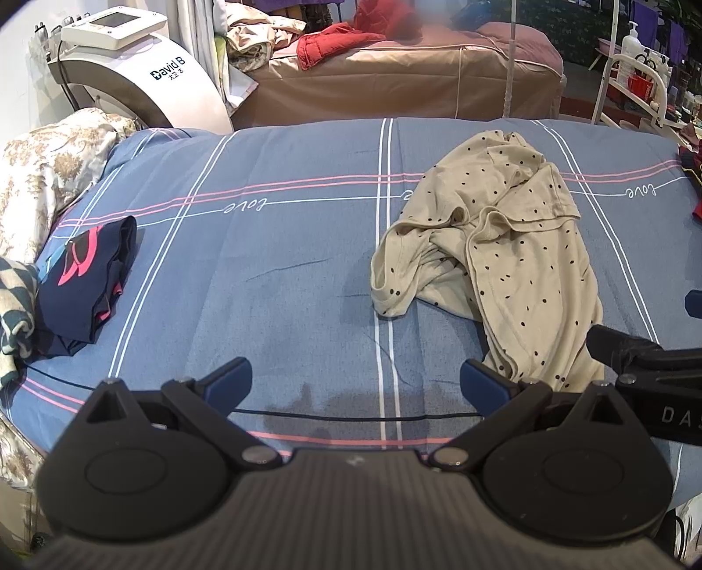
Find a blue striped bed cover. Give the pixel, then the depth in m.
271,272, 0.373 m

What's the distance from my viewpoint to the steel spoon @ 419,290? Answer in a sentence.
I'd need a view that shows the steel spoon, and this one doesn't.

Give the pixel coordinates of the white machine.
145,78

